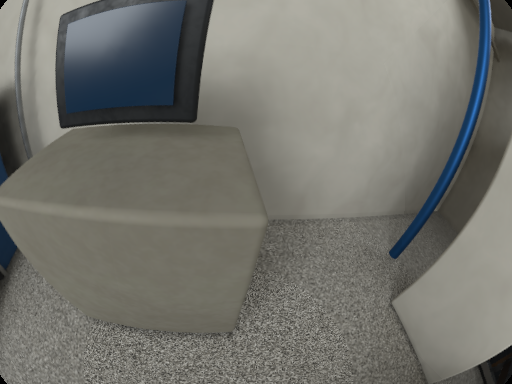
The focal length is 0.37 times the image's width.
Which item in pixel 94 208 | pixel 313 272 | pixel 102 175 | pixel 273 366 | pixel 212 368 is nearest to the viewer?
pixel 94 208

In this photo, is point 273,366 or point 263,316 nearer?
point 273,366

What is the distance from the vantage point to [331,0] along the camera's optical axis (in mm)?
609

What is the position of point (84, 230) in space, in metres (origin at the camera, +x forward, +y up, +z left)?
(0.248, -0.072, 0.323)

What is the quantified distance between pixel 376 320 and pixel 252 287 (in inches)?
32.79

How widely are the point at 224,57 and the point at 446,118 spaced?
7.341 ft

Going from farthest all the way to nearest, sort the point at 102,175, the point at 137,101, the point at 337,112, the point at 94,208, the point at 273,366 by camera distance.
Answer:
1. the point at 337,112
2. the point at 273,366
3. the point at 137,101
4. the point at 102,175
5. the point at 94,208

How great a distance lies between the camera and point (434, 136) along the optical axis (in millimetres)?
1291

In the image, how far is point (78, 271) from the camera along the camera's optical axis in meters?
0.317

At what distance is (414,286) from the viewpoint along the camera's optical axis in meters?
0.773

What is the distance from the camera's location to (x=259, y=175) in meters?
1.226

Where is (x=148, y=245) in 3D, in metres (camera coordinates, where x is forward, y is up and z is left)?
(0.294, -0.096, 0.194)

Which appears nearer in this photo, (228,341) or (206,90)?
(228,341)

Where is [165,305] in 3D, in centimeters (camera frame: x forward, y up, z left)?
(45.8, -34.4, 27.4)

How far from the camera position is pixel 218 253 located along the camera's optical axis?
1.100ft

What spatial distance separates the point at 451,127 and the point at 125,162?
2806 mm

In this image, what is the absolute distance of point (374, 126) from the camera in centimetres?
114.2

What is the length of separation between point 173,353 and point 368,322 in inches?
42.82

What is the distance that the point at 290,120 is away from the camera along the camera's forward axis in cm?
103.9

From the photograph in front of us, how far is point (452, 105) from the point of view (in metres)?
1.089

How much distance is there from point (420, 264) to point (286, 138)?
172.8 cm

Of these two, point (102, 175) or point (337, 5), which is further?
point (337, 5)

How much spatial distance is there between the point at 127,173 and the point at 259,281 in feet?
3.036
